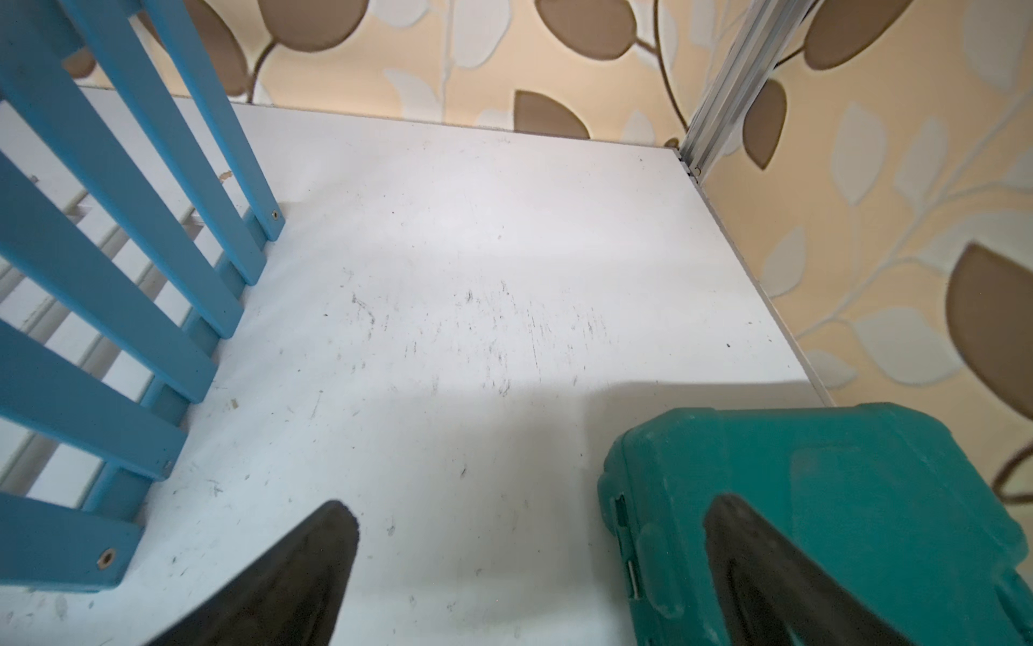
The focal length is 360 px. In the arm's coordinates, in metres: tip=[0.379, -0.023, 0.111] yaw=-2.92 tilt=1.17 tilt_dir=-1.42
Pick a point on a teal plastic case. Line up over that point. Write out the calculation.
Teal plastic case: pixel (839, 475)
Going straight down, the gripper lands at: (492, 575)
Gap right in the picture ~ 0.157 m
Gap up in the picture ~ 0.034 m
Picture right, in the arm's axes = (cos(yaw), sin(yaw)) = (cos(-2.92), sin(-2.92)) = (-0.976, -0.220)
Picture up, in the arm's axes = (-sin(yaw), cos(yaw)) = (0.220, -0.976)
Move = gap right * picture right + gap up * picture up = 0.157 * (-0.976, -0.220) + 0.034 * (0.220, -0.976) = (-0.146, -0.068) m
Target = tip + move = (0.379, -0.023) + (-0.146, -0.068) = (0.233, -0.091) m
Length of the move = sqrt((-0.146)**2 + (-0.068)**2) = 0.161 m
Lined up before moving (within 0.02 m)? 0.161 >= 0.02, so no
